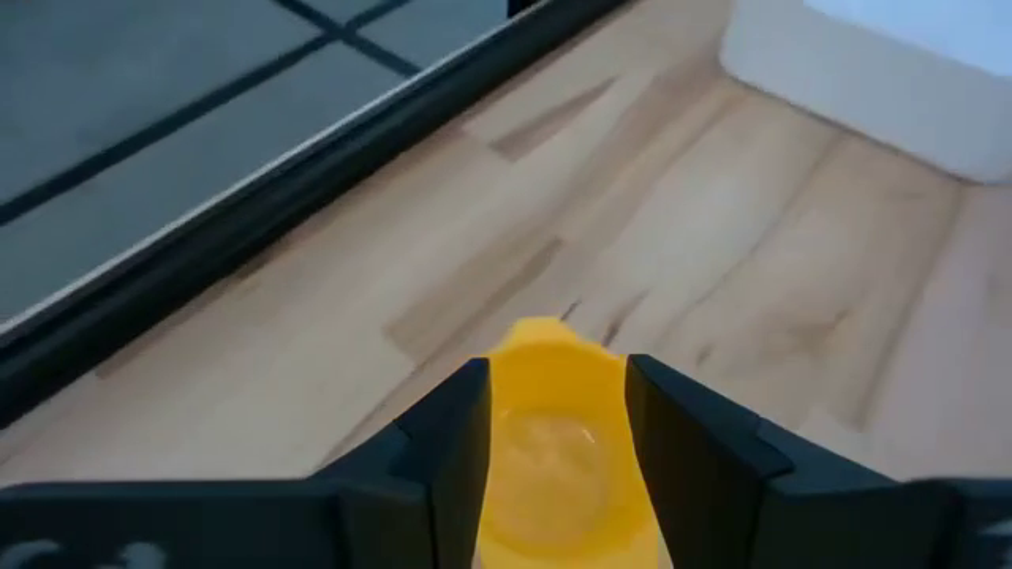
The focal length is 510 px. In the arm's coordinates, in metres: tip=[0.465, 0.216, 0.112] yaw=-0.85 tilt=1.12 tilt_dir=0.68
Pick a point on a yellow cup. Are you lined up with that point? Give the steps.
Yellow cup: at (557, 459)
Going straight down, the gripper lands at: (525, 517)
Error right in the image: about 0.012 m
Error up in the image: about 0.019 m
Image right, in the arm's axes = (cos(yaw), sin(yaw)) = (cos(-0.85), sin(-0.85)) = (0.660, -0.751)
Image up, in the arm's axes = (-sin(yaw), cos(yaw)) = (0.751, 0.660)
Move = error right * image right + error up * image up = 0.012 * (0.660, -0.751) + 0.019 * (0.751, 0.660) = (0.022, 0.004) m
Target = tip + move = (0.465, 0.216) + (0.022, 0.004) = (0.487, 0.220) m
Length of the move = sqrt(0.022^2 + 0.004^2) = 0.022 m
Lined up (within 0.02 m)? 0.022 >= 0.02, so no
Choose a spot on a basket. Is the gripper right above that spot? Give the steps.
Basket: at (886, 79)
Going straight down, the gripper lands at: (525, 517)
Error right in the image: about 0.199 m
Error up in the image: about 0.216 m
Image right, in the arm's axes = (cos(yaw), sin(yaw)) = (cos(-0.85), sin(-0.85)) = (0.660, -0.751)
Image up, in the arm's axes = (-sin(yaw), cos(yaw)) = (0.751, 0.660)
Move = error right * image right + error up * image up = 0.199 * (0.660, -0.751) + 0.216 * (0.751, 0.660) = (0.294, -0.007) m
Target = tip + move = (0.465, 0.216) + (0.294, -0.007) = (0.759, 0.209) m
Length of the move = sqrt(0.294^2 + (-0.007)^2) = 0.294 m
Lined up (within 0.02 m)? 0.294 >= 0.02, so no
